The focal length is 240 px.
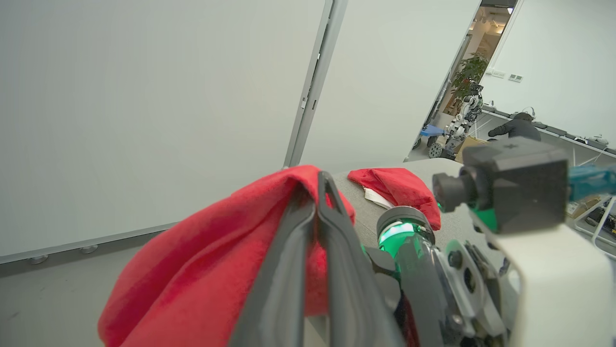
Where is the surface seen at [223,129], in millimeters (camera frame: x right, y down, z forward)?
(-239, -100, 653)

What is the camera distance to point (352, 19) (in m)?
0.747

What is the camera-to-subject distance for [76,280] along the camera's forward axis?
52.4 centimetres

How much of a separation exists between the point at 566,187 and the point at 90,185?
726mm

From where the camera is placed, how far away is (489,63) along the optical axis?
3.272 metres

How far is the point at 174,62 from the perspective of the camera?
0.500 metres

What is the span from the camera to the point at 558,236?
85 millimetres

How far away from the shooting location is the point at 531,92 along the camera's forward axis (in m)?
2.893

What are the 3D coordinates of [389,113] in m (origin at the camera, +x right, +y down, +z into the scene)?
(0.393, -0.254, 1.144)

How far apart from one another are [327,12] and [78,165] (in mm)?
735

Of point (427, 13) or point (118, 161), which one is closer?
point (118, 161)

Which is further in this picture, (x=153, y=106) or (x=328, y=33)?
(x=328, y=33)

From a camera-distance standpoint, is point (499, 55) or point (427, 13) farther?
point (499, 55)

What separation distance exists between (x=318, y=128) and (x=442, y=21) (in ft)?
2.592

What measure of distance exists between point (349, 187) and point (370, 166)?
726mm

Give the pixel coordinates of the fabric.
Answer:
[201,270]

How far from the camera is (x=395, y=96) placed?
3.659 feet

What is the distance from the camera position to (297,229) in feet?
0.246
